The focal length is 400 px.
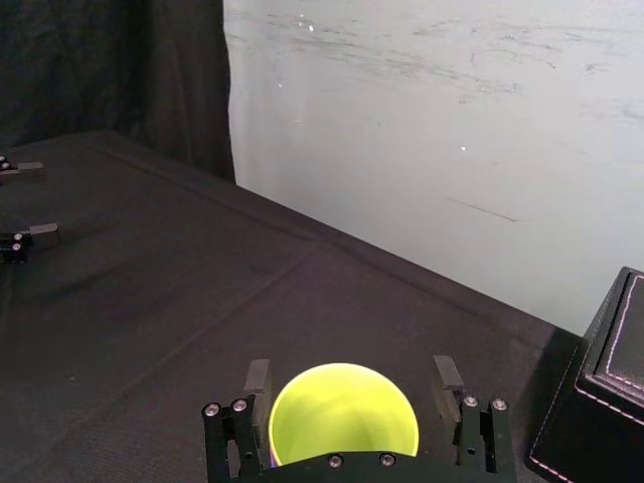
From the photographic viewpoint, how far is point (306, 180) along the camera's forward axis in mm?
870

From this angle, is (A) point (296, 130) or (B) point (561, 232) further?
(A) point (296, 130)

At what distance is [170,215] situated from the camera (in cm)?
51.0

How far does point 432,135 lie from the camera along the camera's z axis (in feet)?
2.082

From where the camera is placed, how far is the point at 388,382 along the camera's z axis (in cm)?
19.0

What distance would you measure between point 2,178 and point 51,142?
0.432 m

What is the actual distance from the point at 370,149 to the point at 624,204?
0.393m

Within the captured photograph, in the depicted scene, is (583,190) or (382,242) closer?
(583,190)

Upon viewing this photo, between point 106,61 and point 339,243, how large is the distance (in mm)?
576

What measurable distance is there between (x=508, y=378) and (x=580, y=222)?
33.8 centimetres

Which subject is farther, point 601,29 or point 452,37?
point 452,37

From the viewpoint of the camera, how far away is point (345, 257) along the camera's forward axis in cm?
44.5

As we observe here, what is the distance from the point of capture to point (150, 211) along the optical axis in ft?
1.692

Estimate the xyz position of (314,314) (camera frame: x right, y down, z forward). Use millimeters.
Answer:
(-11, 62, 371)

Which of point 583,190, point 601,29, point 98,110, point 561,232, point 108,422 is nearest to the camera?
point 108,422

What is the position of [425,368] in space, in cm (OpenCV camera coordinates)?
(8.1, 9.9, 32.2)

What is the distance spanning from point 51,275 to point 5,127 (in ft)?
1.396

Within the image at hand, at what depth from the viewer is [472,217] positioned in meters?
0.649

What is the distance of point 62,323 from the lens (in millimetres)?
352

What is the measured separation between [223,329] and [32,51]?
0.606 meters

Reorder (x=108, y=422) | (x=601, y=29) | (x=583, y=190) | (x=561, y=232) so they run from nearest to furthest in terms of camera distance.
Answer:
(x=108, y=422) < (x=601, y=29) < (x=583, y=190) < (x=561, y=232)

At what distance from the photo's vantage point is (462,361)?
32.9 cm

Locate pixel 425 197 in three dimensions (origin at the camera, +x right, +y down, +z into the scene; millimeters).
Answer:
(173, -88, 693)
